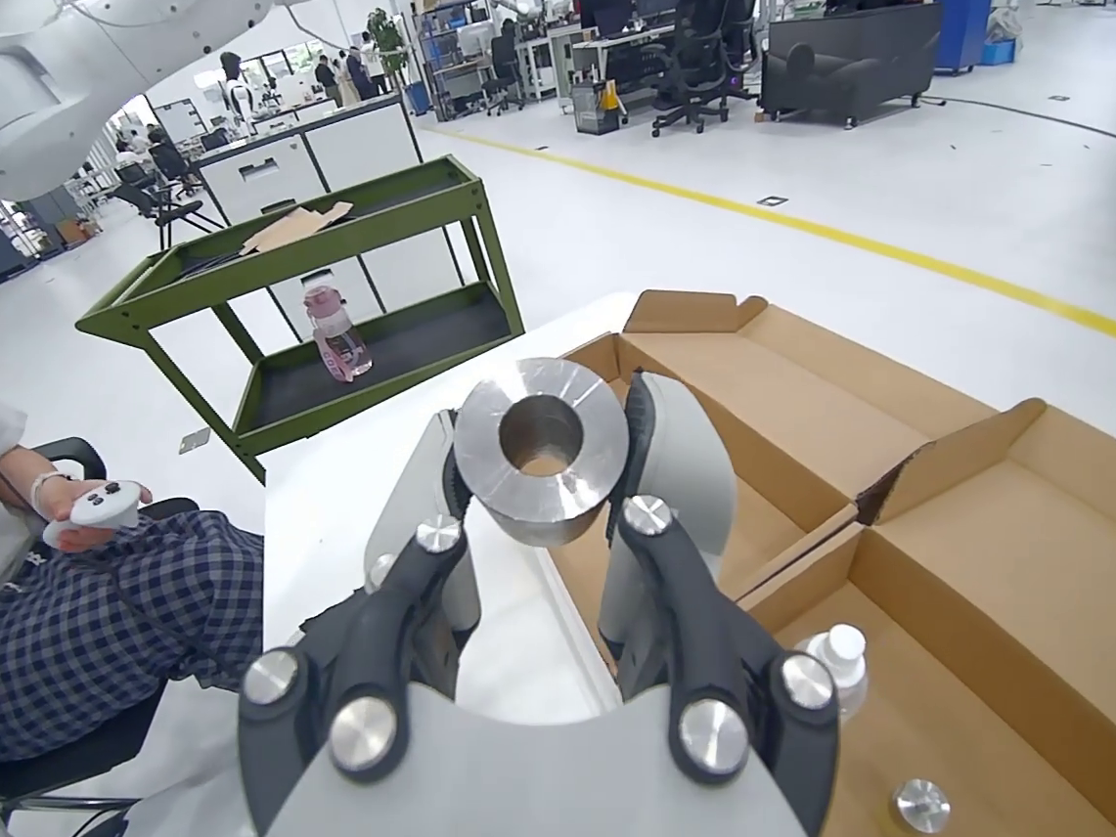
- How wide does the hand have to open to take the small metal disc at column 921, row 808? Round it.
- 0.03 m
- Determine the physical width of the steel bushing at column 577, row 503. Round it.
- 0.04 m
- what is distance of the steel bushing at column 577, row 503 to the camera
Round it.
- 0.10 m
